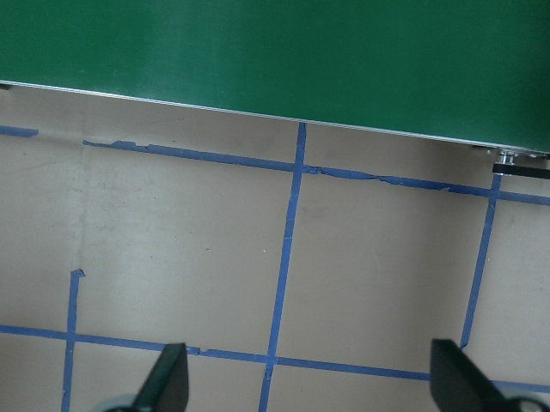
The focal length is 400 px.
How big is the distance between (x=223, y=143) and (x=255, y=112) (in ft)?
0.294

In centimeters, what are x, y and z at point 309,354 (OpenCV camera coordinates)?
(3.9, 18.8, 50.1)

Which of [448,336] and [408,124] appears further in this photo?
[448,336]

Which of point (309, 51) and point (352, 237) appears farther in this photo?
point (352, 237)

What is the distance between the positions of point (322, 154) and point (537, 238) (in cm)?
28.7

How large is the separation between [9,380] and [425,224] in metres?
0.556

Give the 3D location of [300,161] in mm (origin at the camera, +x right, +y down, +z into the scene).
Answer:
(26, -52, 472)

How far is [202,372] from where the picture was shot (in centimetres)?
50.1

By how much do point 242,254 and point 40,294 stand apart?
252mm

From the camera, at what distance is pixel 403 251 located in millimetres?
488

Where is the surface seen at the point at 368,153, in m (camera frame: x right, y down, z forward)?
(0.107, -0.062, 0.472)

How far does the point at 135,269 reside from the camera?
0.483m

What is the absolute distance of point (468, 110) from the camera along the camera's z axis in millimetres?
396

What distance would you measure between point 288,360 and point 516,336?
0.958 ft

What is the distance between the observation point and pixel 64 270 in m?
0.481

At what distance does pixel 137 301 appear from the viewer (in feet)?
1.601

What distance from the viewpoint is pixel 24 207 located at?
0.471m

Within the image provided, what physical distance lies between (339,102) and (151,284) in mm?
307

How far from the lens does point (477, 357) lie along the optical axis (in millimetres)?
507

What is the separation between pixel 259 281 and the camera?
1.602ft

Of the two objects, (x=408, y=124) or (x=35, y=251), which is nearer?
(x=408, y=124)
